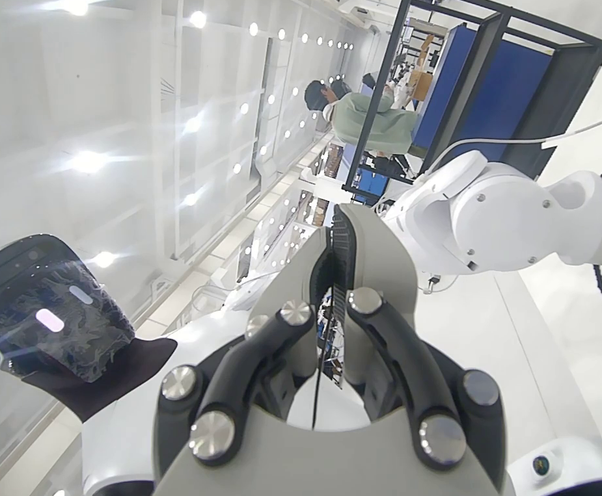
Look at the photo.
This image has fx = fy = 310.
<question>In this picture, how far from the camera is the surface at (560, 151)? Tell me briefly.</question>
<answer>Maybe 0.58 m.</answer>
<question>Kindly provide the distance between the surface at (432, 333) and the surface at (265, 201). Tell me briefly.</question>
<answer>4.31 m</answer>
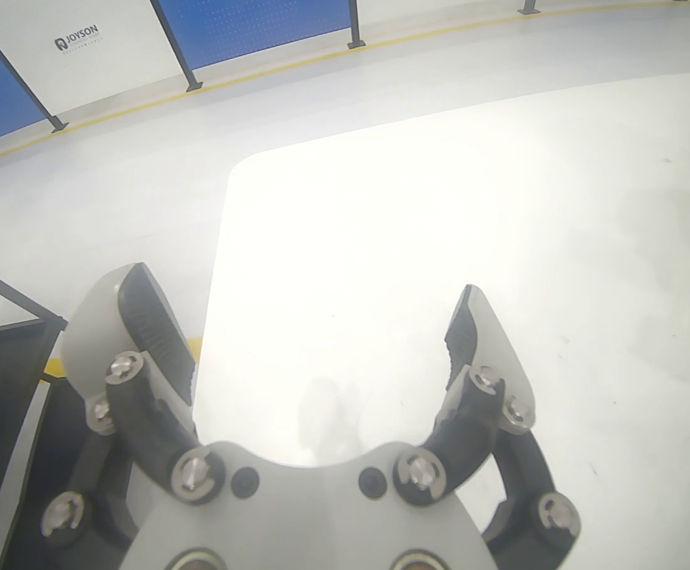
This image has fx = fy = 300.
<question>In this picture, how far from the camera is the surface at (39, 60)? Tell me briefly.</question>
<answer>Maybe 2.19 m.</answer>
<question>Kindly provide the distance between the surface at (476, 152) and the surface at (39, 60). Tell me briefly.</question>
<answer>3.92 m</answer>
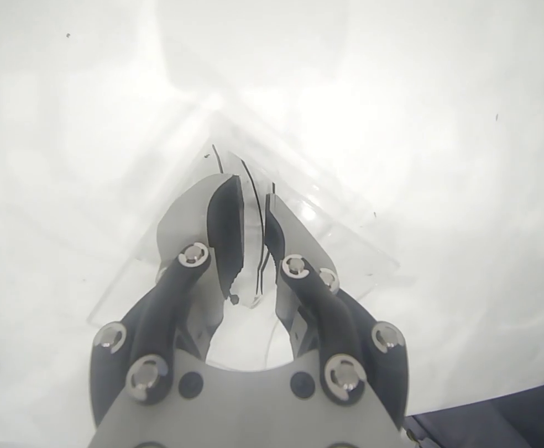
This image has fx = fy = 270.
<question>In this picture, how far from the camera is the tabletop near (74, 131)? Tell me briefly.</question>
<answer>Maybe 0.10 m.</answer>
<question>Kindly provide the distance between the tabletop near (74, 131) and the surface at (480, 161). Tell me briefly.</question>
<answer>0.21 m</answer>
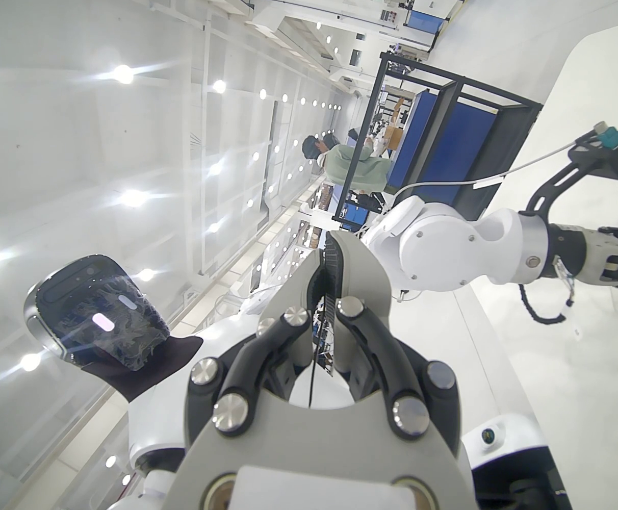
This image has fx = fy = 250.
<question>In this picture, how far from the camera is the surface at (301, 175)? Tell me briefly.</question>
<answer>Maybe 6.61 m.</answer>
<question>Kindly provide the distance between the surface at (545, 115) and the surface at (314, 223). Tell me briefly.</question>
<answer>5.65 m</answer>
